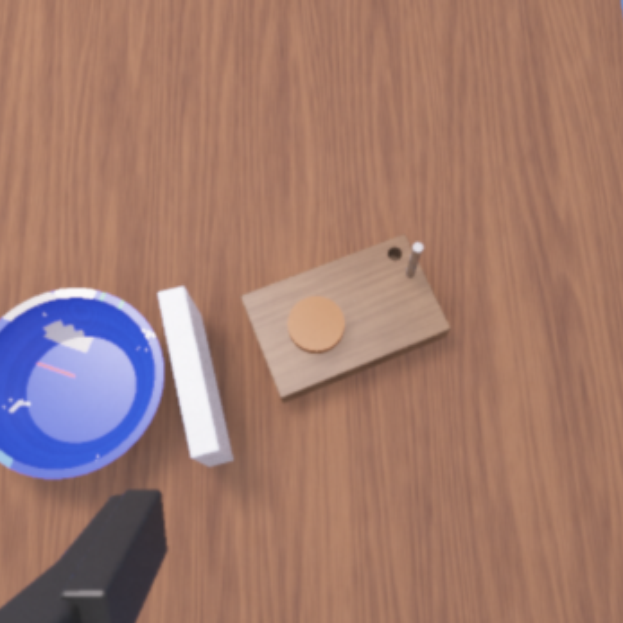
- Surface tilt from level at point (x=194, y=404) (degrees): 0°
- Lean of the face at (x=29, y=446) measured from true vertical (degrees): 38°
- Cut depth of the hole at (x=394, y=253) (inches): 0.6 inches
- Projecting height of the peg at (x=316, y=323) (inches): 0.3 inches
